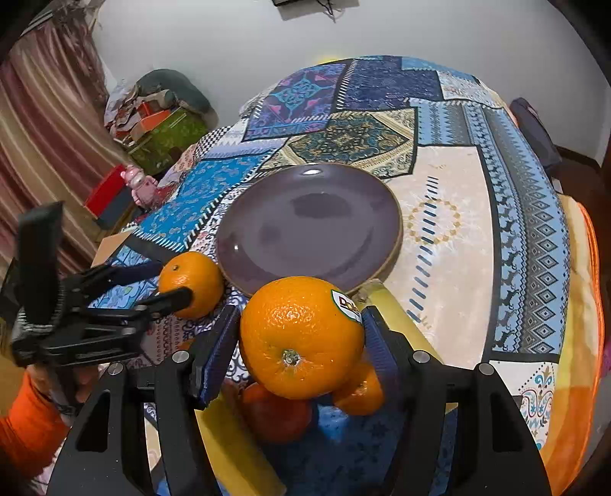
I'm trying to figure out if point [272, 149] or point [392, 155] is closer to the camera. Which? Point [392, 155].
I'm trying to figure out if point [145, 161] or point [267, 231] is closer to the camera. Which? Point [267, 231].
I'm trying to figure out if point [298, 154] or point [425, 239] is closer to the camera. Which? Point [425, 239].
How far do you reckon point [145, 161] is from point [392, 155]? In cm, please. 166.7 cm.
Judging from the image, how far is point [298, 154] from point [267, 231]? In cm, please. 18.0 cm.
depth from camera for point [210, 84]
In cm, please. 121.3 cm.
